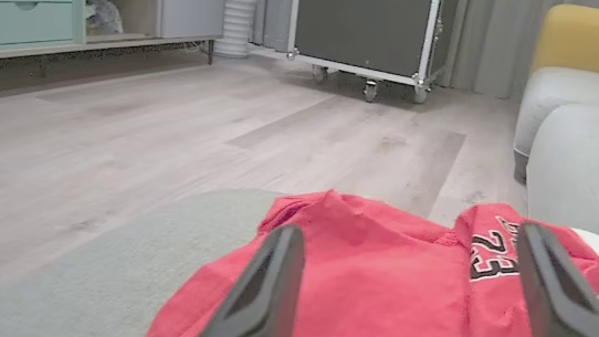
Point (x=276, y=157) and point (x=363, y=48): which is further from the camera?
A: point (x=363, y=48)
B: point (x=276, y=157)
A: point (x=363, y=48)

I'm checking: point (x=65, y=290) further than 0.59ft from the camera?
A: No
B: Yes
B: Yes

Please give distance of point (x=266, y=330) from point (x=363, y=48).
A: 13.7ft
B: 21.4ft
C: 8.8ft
C: 8.8ft

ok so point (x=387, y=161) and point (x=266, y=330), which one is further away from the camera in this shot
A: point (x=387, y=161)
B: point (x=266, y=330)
A: point (x=387, y=161)

